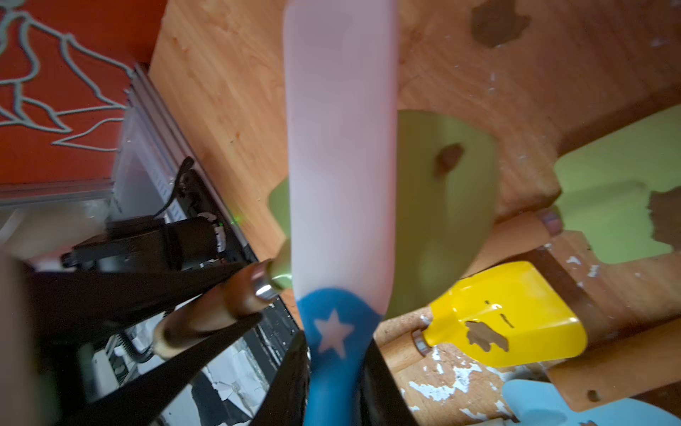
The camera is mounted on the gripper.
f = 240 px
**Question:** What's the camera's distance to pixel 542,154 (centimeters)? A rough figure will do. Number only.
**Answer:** 16

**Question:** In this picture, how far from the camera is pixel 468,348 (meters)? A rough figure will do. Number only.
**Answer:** 0.20

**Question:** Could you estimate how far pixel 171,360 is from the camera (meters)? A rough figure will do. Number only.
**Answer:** 0.10

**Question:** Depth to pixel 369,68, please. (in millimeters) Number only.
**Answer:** 64

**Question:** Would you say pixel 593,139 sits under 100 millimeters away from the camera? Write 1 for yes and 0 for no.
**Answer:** 0

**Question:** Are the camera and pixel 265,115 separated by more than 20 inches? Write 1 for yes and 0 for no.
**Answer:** 0

